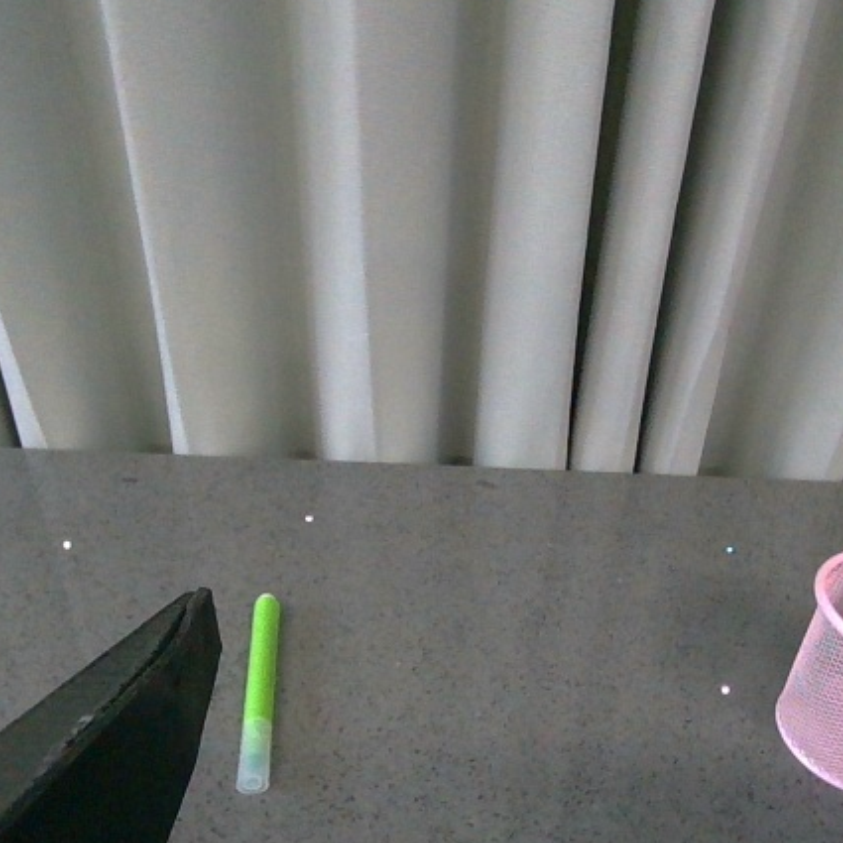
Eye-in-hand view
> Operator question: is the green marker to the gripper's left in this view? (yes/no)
yes
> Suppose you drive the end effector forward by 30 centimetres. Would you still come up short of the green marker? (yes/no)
no
